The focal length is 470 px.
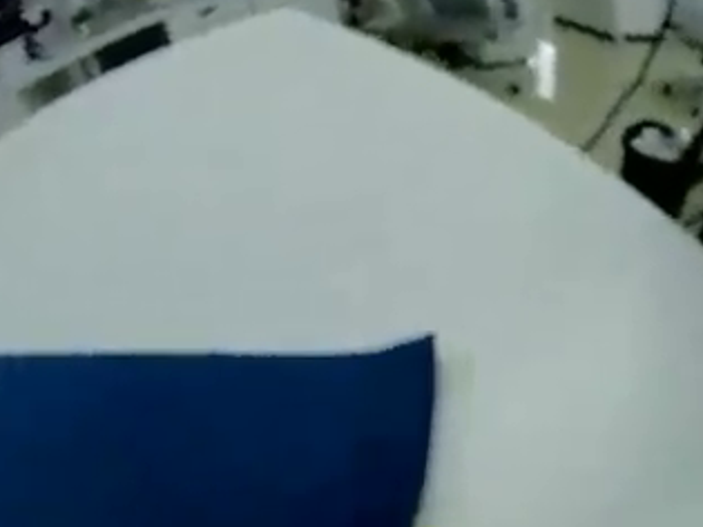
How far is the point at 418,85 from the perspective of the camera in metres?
0.367

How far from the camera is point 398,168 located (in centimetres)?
26.6

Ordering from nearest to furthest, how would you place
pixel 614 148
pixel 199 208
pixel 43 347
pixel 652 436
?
pixel 652 436, pixel 43 347, pixel 199 208, pixel 614 148

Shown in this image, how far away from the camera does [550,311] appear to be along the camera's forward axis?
0.166 m

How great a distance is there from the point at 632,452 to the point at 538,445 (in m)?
0.031

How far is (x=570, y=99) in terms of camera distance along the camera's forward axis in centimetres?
218.6

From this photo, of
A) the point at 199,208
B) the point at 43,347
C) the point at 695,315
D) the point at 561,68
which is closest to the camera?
the point at 695,315

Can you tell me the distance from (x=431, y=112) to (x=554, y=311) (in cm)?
20.0

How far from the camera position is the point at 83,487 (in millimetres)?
138

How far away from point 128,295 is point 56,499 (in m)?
0.116

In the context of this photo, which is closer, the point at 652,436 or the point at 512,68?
the point at 652,436

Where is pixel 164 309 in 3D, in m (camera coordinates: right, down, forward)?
(-0.090, 0.020, 0.212)

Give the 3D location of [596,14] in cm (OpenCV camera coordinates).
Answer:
(173.5, -189.9, 275.0)

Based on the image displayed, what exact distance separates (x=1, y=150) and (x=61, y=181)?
44.9 centimetres

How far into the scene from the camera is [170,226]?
27.1 cm

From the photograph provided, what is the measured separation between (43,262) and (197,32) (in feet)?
6.722

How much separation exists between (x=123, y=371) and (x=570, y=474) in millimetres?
173

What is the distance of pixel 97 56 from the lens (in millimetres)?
2579

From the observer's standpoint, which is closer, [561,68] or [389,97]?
[389,97]

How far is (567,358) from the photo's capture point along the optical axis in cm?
14.9

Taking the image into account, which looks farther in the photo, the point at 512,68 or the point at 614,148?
the point at 512,68

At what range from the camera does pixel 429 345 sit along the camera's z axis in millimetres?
159

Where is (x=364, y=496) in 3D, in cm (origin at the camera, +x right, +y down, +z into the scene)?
(0.4, 6.7, 12.4)
